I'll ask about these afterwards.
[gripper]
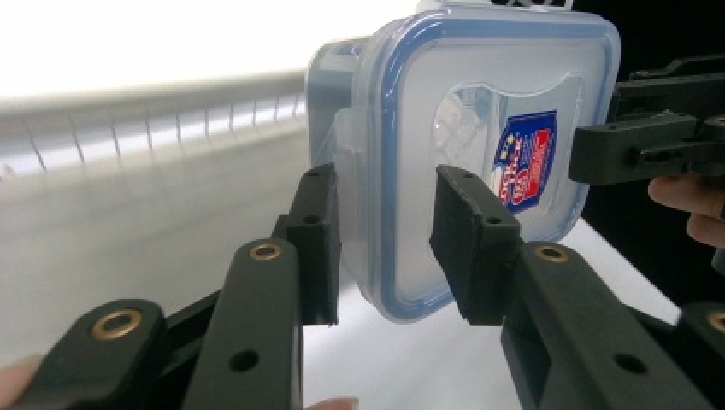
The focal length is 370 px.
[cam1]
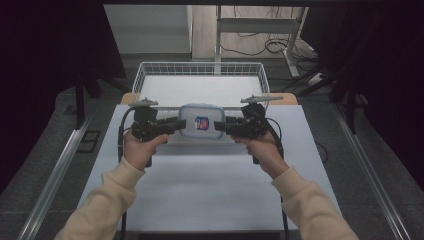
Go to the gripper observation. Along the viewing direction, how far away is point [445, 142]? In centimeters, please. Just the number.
12.7
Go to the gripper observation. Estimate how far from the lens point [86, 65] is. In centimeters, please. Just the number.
33.6
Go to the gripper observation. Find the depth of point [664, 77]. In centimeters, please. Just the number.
18.9
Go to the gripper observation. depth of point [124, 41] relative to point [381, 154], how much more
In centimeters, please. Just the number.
24.4
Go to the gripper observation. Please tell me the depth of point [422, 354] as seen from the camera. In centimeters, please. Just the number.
32.2
